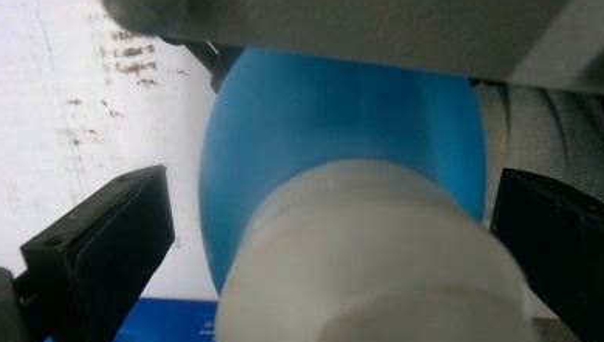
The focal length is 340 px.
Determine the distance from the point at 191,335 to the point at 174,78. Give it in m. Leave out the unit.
0.203

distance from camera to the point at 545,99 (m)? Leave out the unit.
0.350

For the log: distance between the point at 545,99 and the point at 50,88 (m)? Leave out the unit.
0.453

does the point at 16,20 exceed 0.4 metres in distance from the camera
no

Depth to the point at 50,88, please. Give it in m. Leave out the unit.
0.244

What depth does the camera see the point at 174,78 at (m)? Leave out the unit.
0.240

